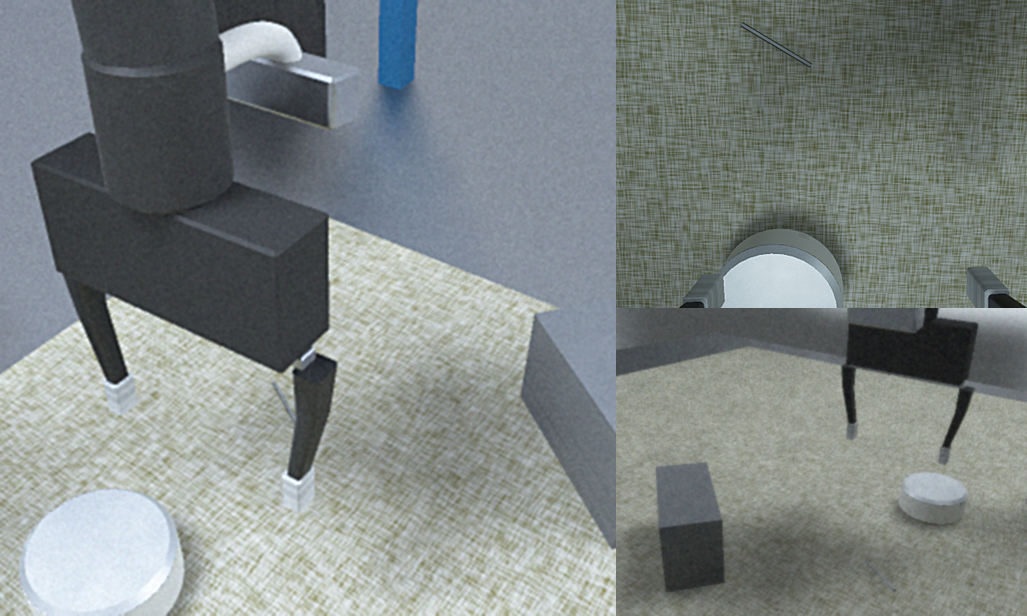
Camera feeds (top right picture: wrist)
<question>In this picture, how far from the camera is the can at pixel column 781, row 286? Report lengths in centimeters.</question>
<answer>22.6 centimeters.</answer>
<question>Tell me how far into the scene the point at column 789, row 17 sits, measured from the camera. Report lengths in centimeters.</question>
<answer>23.3 centimeters.</answer>
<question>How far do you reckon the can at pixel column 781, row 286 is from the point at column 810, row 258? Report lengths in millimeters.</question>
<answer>25 millimeters.</answer>
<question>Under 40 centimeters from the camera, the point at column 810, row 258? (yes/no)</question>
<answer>Yes.</answer>
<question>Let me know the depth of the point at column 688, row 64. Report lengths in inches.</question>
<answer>9.5 inches.</answer>
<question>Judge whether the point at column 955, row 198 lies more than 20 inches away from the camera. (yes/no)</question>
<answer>No.</answer>
